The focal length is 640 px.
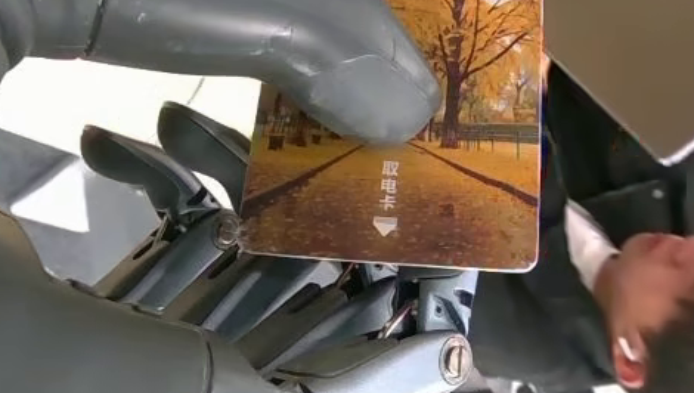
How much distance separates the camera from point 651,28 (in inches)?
12.97

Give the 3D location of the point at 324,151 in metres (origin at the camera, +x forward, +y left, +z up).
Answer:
(0.124, 0.004, 0.009)

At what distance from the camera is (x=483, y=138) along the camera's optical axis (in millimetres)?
122

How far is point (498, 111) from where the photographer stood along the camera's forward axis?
0.123 m

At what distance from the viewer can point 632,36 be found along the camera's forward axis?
334 mm

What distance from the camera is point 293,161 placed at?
0.124 metres

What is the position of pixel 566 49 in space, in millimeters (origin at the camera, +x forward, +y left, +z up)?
(352, -125, 84)

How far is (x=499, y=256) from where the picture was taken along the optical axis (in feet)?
0.388

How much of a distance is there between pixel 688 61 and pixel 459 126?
0.247 metres

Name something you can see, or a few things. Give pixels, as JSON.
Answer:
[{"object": "room key", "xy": [476, 195]}]

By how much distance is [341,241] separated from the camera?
12.0cm

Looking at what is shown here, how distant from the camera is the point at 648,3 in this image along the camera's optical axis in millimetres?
339
